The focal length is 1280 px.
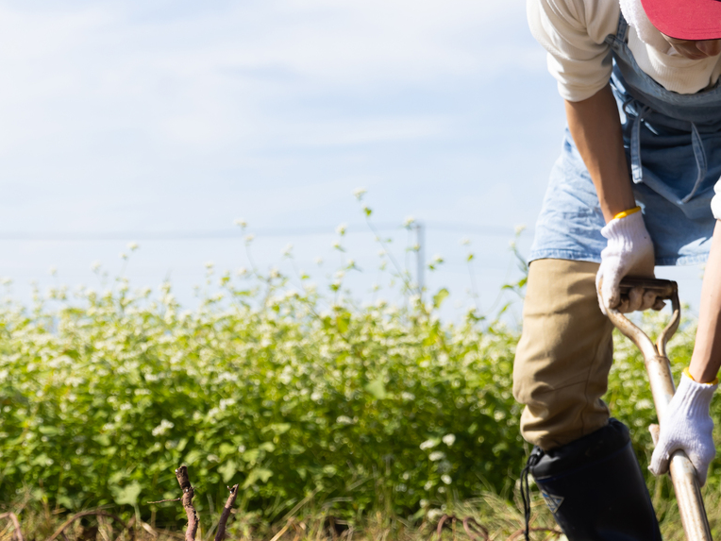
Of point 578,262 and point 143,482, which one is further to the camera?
point 143,482

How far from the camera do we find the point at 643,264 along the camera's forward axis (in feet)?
9.82

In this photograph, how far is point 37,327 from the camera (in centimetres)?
566

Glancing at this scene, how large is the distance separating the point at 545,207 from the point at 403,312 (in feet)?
7.78

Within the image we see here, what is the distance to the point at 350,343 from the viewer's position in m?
5.09

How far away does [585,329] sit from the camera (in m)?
3.05

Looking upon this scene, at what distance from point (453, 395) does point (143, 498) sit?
1.26m

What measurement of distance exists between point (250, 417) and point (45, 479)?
0.78 m

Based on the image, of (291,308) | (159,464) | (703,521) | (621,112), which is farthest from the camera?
(291,308)

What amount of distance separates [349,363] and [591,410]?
6.69 feet

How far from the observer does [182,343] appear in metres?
5.18

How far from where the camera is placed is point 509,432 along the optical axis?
5.00m

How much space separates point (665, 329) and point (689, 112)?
497 millimetres

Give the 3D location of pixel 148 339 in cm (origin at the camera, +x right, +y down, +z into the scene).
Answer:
(-87, 28, 521)

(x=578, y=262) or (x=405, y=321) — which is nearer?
(x=578, y=262)

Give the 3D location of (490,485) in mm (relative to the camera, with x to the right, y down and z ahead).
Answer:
(503, 841, 5036)

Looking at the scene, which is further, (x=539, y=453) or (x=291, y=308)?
(x=291, y=308)

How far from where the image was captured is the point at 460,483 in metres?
4.95

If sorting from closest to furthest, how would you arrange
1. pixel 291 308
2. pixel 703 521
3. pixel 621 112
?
1. pixel 703 521
2. pixel 621 112
3. pixel 291 308

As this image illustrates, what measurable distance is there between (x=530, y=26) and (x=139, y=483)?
2.32m

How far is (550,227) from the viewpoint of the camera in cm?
322

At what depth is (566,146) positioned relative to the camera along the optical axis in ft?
10.6

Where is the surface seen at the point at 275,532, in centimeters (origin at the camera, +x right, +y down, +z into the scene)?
(-31, 93, 453)
